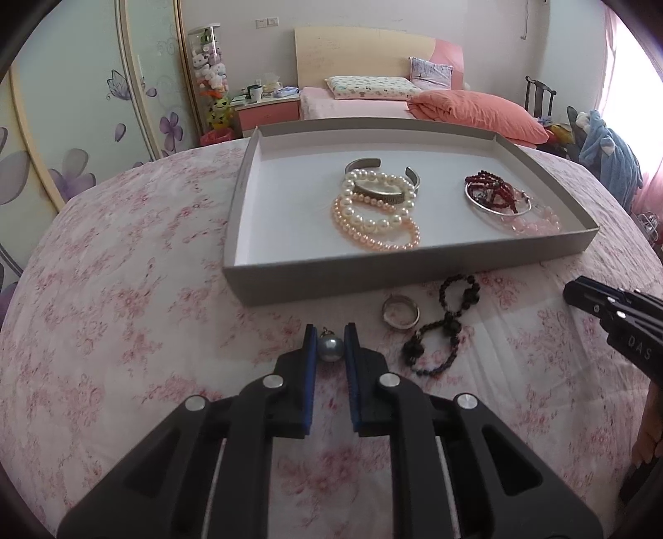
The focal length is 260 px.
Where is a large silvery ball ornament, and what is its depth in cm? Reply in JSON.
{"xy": [330, 347], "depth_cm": 11.9}
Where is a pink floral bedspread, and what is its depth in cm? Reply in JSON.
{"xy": [125, 319], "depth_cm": 13.3}
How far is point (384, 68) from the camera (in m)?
1.578
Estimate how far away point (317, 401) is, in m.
0.109
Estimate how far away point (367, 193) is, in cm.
19.6
